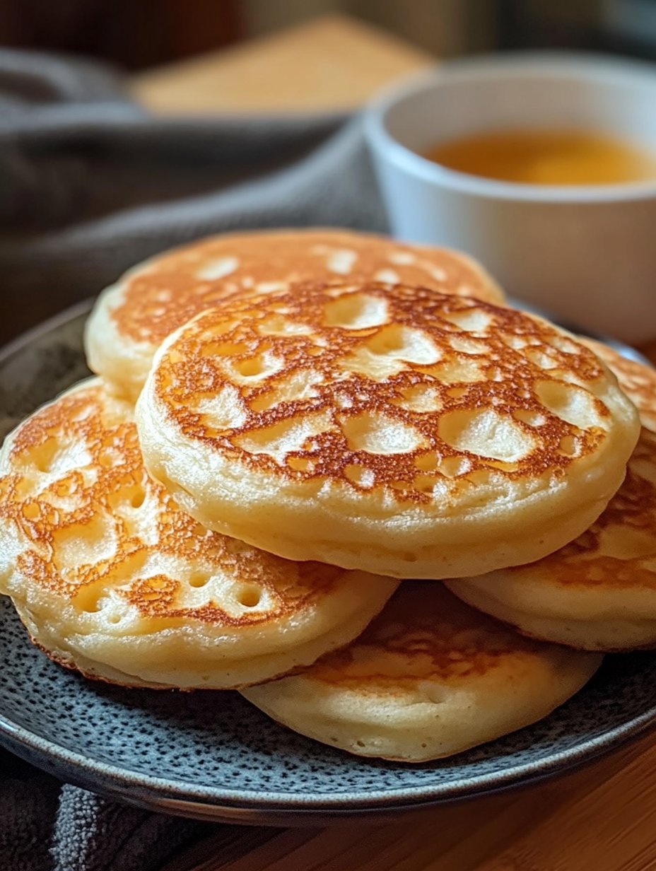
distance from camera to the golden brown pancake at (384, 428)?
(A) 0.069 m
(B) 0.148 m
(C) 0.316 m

C

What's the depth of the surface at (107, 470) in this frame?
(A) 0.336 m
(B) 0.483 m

A

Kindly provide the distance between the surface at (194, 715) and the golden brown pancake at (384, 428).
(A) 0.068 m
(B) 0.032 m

A

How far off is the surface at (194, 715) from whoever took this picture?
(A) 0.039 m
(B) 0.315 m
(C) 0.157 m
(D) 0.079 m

B

